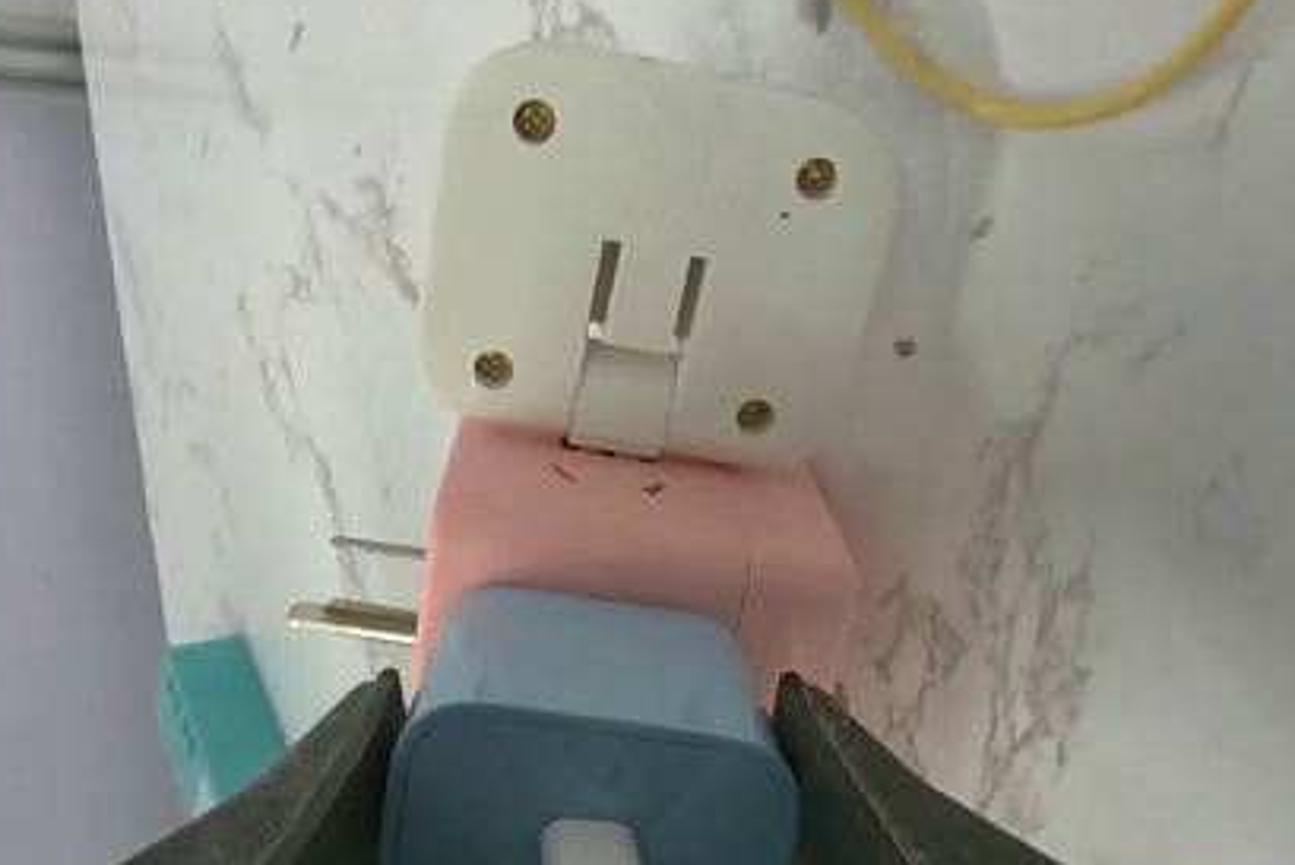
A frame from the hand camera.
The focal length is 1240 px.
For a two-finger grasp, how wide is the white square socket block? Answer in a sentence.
The white square socket block has a width of 65 mm.
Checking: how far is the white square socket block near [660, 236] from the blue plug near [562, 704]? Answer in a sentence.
The vector from the white square socket block near [660, 236] to the blue plug near [562, 704] has a length of 82 mm.
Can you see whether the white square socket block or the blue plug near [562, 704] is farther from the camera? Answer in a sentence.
From the camera's viewpoint, the farther of the white square socket block and the blue plug near [562, 704] is the white square socket block.
